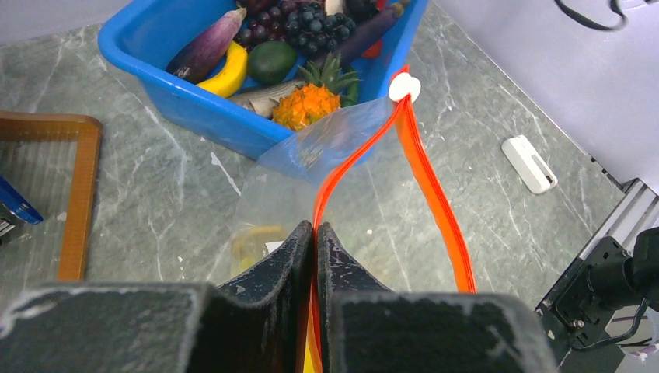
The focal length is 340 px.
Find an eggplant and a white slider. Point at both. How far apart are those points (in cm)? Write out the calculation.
Eggplant: pixel (195, 61), depth ≈ 44.3 cm
White slider: pixel (538, 178), depth ≈ 55.1 cm
Gap in the image plane ≈ 54.6 cm
Depth gap = 55.1 - 44.3 = 10.8 cm
Distance = sqrt(gap in the image plane^2 + depth gap^2) = sqrt(54.6^2 + 10.8^2) = 55.7 cm
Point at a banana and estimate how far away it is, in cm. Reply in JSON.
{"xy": [223, 85], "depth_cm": 45.7}
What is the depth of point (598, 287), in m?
0.481
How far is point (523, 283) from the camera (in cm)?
48.4
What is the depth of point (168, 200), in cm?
40.8
